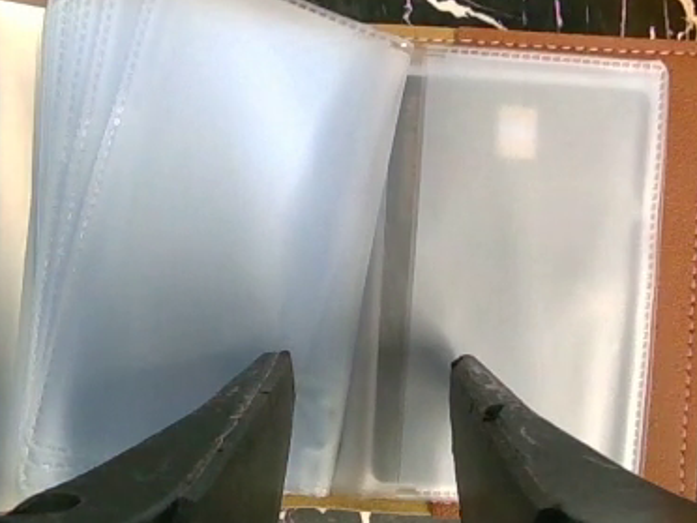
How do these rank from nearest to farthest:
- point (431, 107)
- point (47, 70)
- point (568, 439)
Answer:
point (568, 439)
point (47, 70)
point (431, 107)

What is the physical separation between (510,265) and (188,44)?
7.6cm

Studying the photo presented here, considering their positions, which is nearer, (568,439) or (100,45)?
(568,439)

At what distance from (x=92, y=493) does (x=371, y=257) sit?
82mm

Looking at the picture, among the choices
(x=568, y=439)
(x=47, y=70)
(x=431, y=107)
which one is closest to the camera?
(x=568, y=439)

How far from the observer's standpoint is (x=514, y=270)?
0.150 metres

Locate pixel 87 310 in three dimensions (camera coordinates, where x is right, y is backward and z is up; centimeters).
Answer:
(-4.6, -13.1, -0.9)

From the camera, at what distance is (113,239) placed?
0.431ft

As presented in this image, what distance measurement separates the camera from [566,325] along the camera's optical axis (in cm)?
15.0

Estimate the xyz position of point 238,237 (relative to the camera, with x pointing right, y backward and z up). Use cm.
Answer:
(-2.1, -13.9, 0.5)

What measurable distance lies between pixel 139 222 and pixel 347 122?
4.4 cm

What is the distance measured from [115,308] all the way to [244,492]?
0.167 feet

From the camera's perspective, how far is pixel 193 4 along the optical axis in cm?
13.1

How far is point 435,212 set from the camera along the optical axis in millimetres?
149

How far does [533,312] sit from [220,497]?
8.7 cm

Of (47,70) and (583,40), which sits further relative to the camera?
(583,40)

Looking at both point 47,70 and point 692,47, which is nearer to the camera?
point 47,70

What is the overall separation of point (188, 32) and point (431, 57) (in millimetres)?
48

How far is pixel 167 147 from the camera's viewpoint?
0.133 meters

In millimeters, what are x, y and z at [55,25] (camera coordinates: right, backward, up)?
(-50, -126, 40)

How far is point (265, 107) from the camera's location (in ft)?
0.451

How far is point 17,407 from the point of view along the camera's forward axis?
0.431ft

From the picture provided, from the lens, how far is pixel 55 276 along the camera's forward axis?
129 mm
